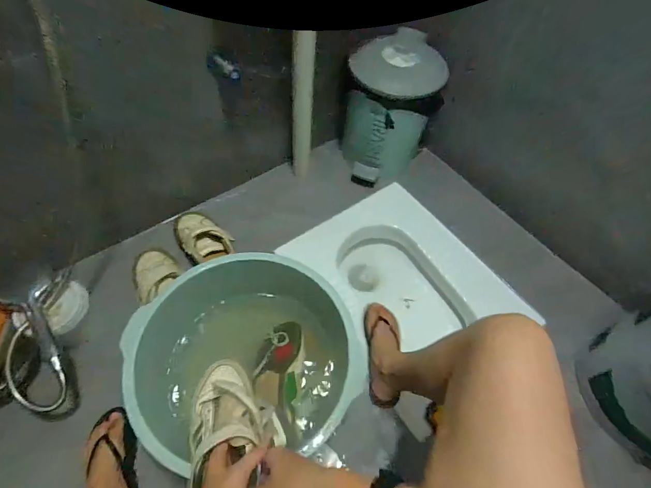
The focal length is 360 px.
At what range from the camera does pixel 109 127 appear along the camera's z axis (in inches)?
33.10

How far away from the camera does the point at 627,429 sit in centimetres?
76.4

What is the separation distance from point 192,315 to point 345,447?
16.80 inches

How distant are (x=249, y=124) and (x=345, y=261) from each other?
48.3cm

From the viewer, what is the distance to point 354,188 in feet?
3.75

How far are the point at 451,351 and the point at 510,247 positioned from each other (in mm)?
784

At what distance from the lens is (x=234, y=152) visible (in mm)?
1043

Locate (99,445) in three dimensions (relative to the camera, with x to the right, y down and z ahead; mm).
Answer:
(-417, 372, 670)

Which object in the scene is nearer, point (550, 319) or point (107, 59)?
point (107, 59)

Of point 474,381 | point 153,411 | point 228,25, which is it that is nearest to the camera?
point 474,381

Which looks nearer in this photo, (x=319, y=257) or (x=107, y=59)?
(x=107, y=59)

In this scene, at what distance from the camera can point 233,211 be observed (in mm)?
1112

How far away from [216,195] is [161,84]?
1.053 ft

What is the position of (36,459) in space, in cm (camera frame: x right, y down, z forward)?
(-57.2, 42.7, 72.1)

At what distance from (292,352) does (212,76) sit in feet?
2.32

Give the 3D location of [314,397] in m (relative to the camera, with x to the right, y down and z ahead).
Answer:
(-0.021, 0.296, 0.702)

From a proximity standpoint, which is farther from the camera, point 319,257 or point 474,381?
point 319,257

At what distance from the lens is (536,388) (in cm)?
40.1

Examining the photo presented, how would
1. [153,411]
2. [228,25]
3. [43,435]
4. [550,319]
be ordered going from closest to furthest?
1. [153,411]
2. [43,435]
3. [228,25]
4. [550,319]

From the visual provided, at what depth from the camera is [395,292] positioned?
1.06m

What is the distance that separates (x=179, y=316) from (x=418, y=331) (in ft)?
2.11

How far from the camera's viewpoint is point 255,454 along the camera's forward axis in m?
0.43

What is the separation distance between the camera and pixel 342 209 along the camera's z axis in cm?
116.3
